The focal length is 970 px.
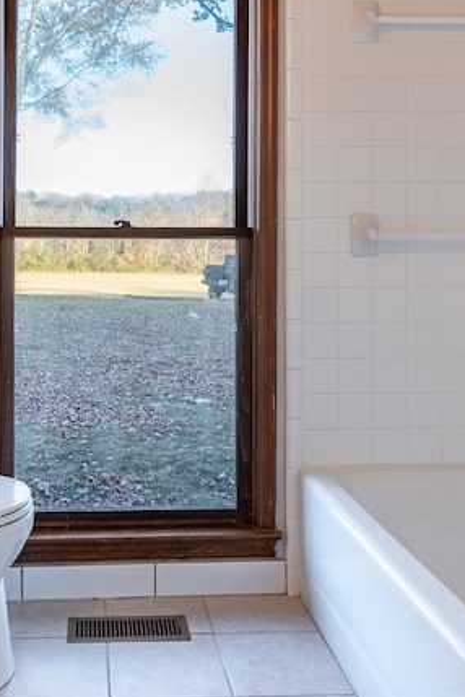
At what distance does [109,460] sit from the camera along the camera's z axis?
10.6ft

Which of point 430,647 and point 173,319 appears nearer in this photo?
point 430,647

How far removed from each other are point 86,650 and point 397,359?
1305 mm

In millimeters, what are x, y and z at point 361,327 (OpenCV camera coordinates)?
(417, -71, 3140)

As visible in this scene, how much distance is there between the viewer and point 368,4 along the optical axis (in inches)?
119

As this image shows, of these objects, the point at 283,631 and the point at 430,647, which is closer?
the point at 430,647

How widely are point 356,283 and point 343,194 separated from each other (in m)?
0.29

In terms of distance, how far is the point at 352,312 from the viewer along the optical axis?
3.13 meters

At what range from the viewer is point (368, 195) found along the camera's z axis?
10.2 feet

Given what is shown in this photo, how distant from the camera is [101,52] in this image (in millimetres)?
3116

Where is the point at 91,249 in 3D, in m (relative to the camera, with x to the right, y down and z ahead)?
(-0.46, -0.33, 3.17)

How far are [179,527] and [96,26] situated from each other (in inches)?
65.5

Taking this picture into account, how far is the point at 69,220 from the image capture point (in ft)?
10.4

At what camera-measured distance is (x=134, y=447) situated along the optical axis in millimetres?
3252

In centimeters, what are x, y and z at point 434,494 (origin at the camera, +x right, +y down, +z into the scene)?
(63, 45, 306)

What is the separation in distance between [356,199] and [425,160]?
26 cm

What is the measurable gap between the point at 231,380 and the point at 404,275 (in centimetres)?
67

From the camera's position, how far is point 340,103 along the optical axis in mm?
3065

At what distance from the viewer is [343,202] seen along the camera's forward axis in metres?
3.09

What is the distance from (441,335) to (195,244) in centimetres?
86
